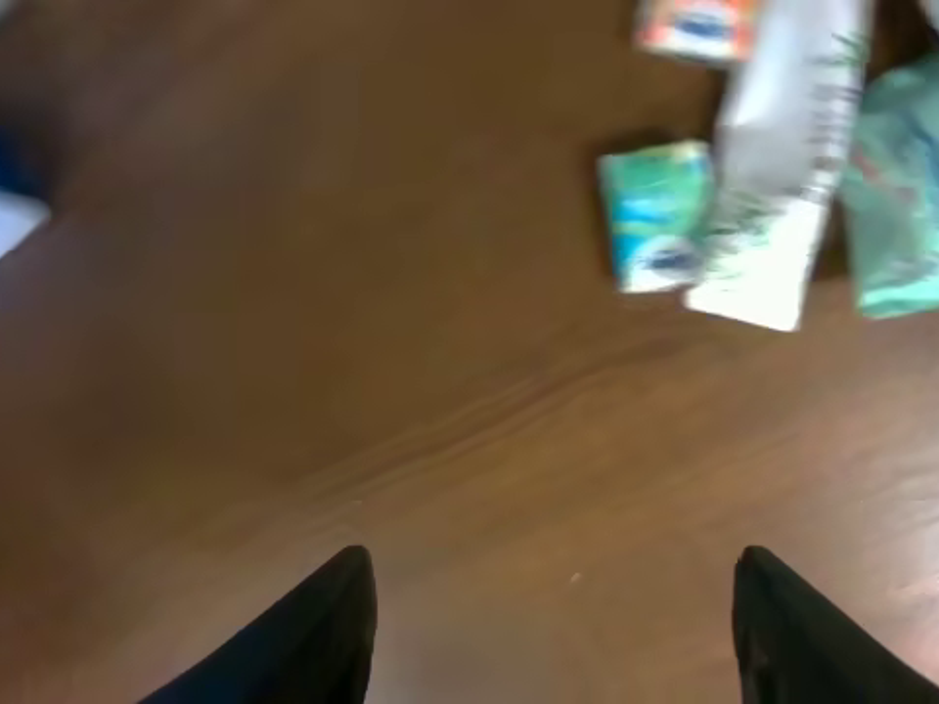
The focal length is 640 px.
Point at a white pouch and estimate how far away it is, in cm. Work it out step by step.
Pixel: (791, 106)
Edges: (718, 144), (841, 169)
Size in the image = sqrt((841 - 718)**2 + (169 - 144)**2) = 126 px
Physical size ~ 6.5 cm
Distance from the camera = focal length * physical size / size in the image = 640 * 6.5 / 126 = 33.0 cm
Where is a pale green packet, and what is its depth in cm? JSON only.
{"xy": [930, 264], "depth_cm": 30.8}
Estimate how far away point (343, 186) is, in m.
0.406
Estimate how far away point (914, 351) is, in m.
0.349
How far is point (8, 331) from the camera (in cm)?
47.1
